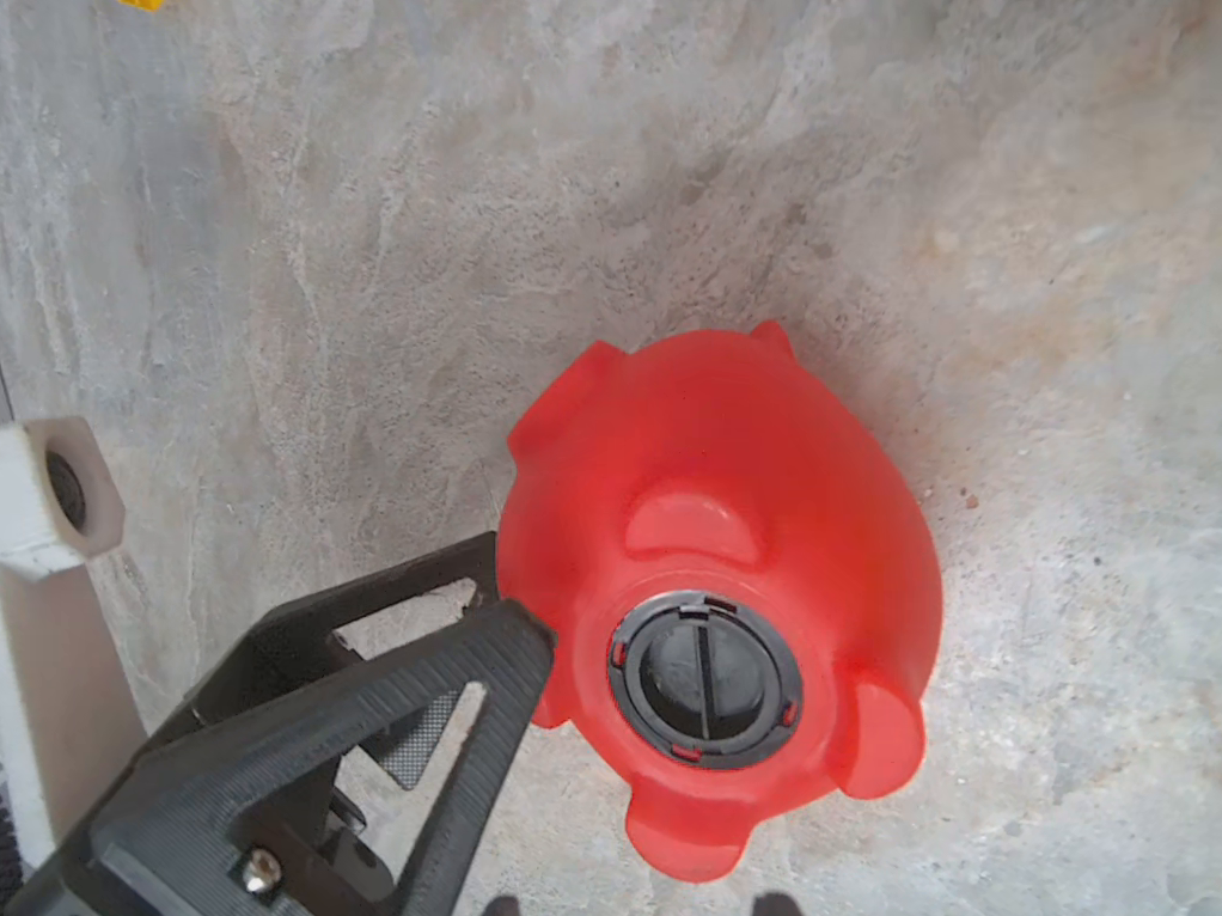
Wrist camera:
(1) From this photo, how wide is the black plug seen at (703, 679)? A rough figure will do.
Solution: Around 4cm across.
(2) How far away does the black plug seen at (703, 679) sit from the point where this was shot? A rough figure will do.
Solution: About 18cm from the camera.
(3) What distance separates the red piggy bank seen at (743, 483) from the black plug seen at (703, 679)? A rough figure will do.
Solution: Straight line: 4cm.
